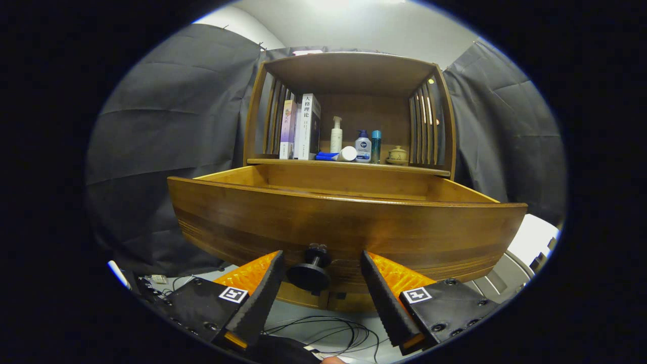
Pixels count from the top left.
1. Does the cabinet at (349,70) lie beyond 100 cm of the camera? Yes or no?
No.
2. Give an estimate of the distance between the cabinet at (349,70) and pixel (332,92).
Straight line: 21.1 cm.
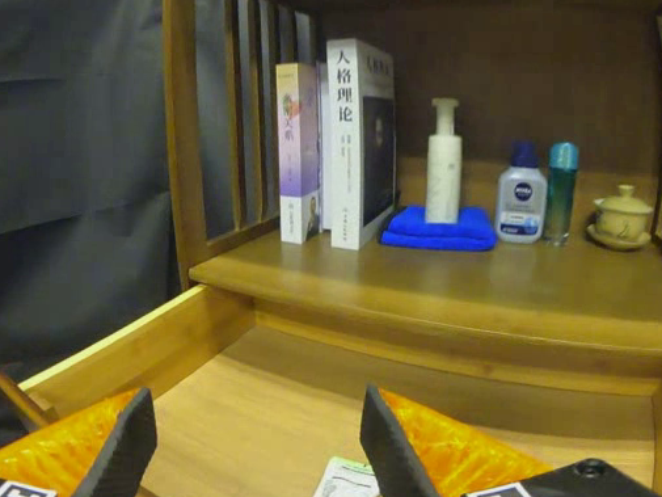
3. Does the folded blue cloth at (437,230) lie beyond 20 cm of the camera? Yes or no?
Yes.
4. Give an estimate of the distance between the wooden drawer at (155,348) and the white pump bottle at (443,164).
Straight line: 38.2 cm.
